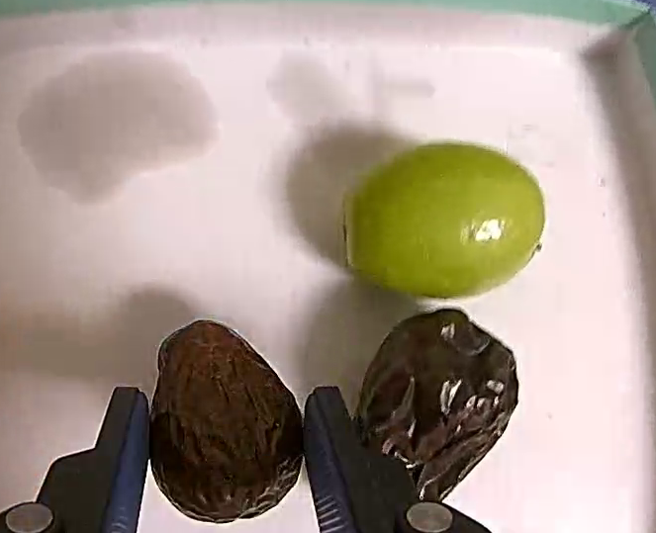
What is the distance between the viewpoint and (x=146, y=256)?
0.156 m

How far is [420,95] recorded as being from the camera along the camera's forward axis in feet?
0.586

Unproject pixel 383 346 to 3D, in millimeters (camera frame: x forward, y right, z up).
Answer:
(137, 13, -18)

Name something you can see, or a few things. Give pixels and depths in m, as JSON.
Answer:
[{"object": "green fruit", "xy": [441, 219], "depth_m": 0.134}, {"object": "wrapped dark avocado", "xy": [439, 396], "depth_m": 0.126}]

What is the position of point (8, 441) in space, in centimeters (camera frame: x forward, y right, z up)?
(13.9, -8.2, -4.7)

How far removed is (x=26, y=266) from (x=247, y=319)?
0.207 ft

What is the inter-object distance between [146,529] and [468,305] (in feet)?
0.338

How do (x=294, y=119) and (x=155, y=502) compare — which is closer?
(x=155, y=502)

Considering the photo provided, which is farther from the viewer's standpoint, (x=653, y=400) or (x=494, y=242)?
(x=653, y=400)

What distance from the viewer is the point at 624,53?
181mm

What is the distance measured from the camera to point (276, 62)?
176 mm

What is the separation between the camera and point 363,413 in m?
0.132

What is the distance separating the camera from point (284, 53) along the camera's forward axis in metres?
0.177

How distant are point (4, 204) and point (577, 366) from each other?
6.73 inches

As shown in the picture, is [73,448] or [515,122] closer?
[73,448]

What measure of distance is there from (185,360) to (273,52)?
3.96 inches

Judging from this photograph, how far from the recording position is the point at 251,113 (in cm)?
17.1

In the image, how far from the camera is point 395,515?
0.273ft
